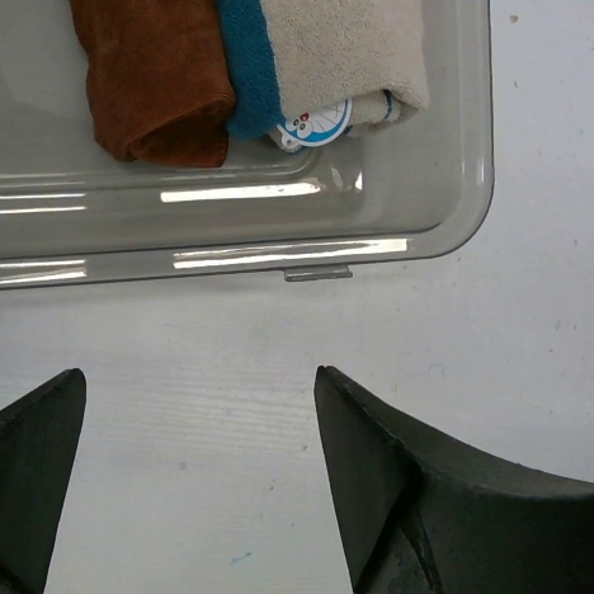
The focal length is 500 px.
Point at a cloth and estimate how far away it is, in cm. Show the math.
Location: (312, 48)
Edges: (229, 65), (421, 51)
Apparent span = sqrt((421 - 229)^2 + (65 - 51)^2) = 193 px
Actual span ≈ 10.3 cm
Distance = focal length * actual span / apparent span = 500 * 10.3 / 193 = 26.7 cm
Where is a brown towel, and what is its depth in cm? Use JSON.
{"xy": [158, 83], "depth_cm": 25.0}
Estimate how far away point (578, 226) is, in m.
0.378
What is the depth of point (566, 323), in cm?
38.1
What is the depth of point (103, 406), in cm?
32.1
